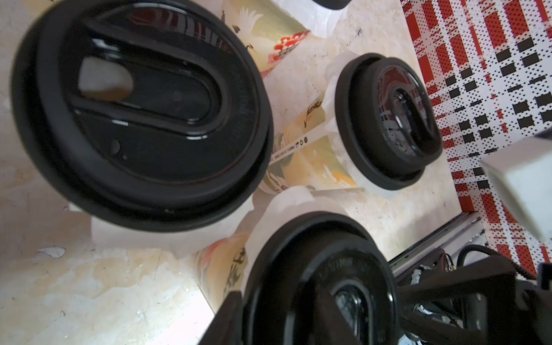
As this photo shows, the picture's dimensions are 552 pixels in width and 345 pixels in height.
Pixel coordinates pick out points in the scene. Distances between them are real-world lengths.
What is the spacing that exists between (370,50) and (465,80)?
286 mm

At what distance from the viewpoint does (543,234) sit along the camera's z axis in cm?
9.9

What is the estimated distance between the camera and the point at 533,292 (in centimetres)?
12.8

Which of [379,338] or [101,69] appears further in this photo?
[379,338]

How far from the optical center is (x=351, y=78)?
15.1cm

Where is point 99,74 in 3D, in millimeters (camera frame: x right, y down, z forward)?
(-54, -28, 72)

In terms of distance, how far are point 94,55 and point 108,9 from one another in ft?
0.05

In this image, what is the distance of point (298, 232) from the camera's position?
100 millimetres

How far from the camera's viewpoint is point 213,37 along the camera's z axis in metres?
0.09

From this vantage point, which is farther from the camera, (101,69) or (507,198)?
(507,198)

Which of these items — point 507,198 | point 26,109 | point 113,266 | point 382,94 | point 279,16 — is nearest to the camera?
point 26,109

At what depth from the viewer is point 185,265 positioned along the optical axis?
0.788ft

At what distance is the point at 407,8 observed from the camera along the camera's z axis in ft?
2.10

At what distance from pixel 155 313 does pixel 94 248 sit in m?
0.08

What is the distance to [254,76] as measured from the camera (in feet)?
0.32

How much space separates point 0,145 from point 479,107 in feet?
2.63

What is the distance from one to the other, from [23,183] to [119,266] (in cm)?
9.9

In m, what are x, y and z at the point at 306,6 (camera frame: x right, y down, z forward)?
(0.019, -0.095, 0.142)

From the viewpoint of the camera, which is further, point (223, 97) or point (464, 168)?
point (464, 168)

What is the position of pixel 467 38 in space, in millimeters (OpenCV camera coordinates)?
(452, -297, 548)

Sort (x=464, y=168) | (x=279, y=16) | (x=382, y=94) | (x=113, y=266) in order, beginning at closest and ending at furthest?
1. (x=382, y=94)
2. (x=279, y=16)
3. (x=113, y=266)
4. (x=464, y=168)

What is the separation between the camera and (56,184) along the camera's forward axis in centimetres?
6.8

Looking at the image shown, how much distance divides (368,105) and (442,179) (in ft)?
1.67
